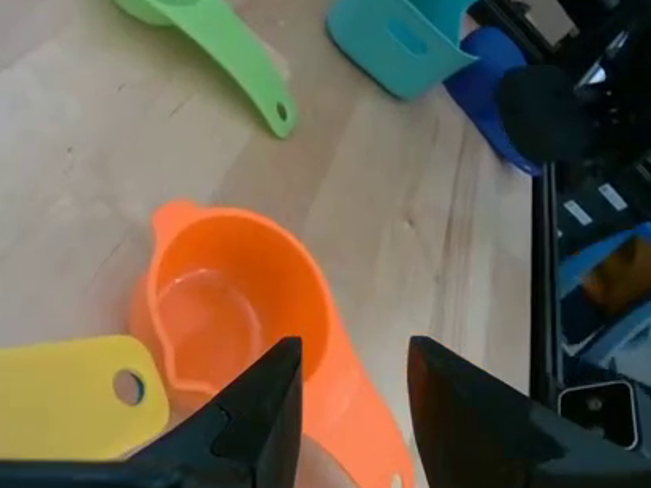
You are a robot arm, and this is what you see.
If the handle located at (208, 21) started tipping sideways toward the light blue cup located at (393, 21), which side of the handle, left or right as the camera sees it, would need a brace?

right

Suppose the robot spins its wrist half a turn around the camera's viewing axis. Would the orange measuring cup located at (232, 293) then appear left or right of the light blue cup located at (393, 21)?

right

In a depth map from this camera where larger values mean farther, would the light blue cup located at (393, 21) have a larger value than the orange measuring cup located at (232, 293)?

yes

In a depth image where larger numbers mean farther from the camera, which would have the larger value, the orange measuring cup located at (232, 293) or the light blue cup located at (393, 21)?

the light blue cup

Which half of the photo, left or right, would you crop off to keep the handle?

right

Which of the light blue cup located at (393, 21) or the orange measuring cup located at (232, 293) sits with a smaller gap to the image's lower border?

the orange measuring cup

